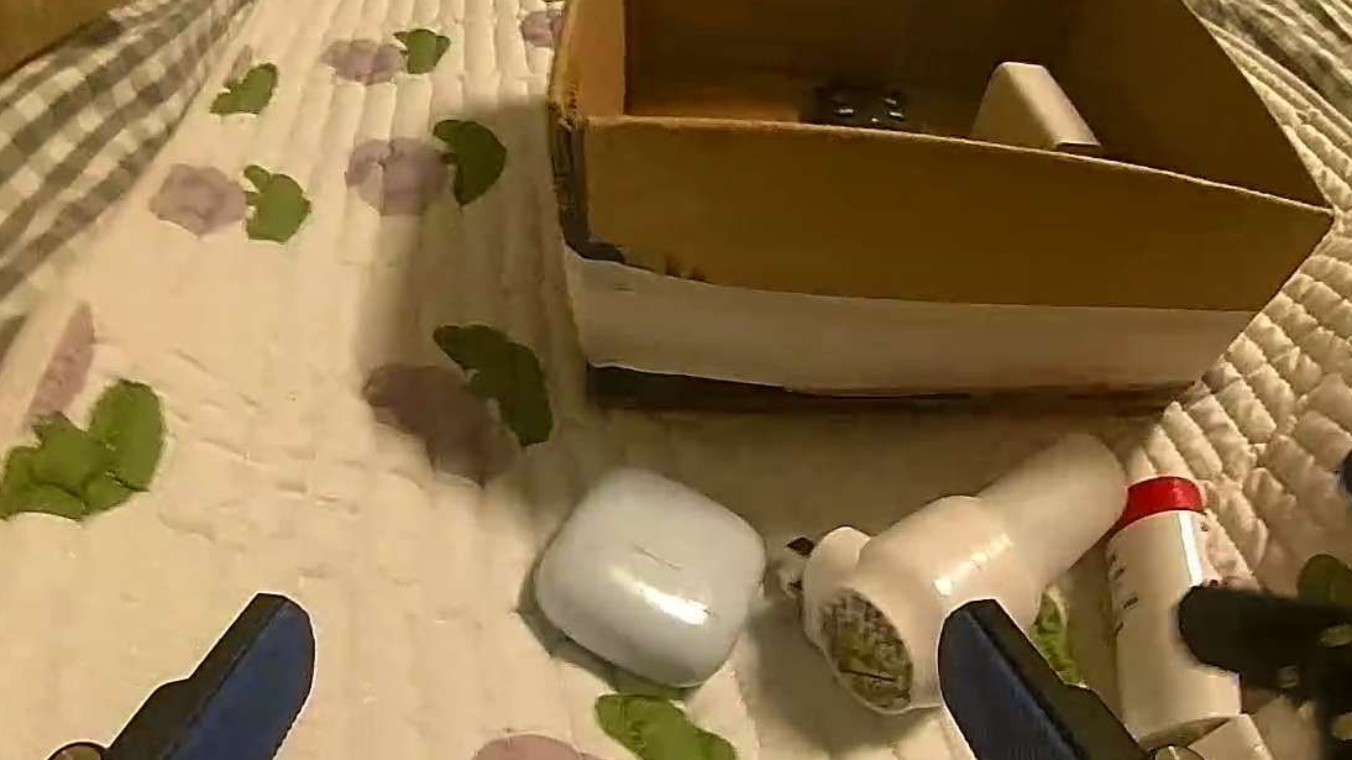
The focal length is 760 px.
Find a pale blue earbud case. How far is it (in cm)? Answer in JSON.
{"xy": [651, 577], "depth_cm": 16.5}
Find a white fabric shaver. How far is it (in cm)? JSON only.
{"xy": [952, 575], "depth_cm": 15.2}
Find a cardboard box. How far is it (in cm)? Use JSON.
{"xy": [952, 216], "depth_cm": 15.2}
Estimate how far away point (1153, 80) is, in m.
0.224
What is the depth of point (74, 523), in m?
0.109
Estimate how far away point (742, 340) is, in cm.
18.9
